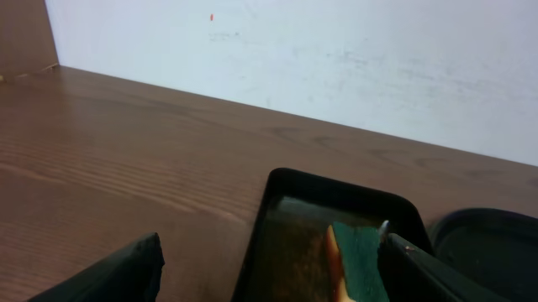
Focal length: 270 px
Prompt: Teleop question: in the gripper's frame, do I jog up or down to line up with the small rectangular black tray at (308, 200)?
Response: Move down.

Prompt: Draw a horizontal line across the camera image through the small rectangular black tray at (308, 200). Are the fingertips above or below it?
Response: In the camera image, the fingertips are below the small rectangular black tray at (308, 200).

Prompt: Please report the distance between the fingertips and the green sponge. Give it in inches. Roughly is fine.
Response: It measures 9 inches.

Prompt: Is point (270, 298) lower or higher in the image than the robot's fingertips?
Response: In the image, point (270, 298) appears lower than the robot's fingertips.

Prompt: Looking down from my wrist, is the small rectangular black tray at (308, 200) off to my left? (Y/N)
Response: N

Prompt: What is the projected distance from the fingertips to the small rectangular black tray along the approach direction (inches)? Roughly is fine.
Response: 9 inches along the approach axis.

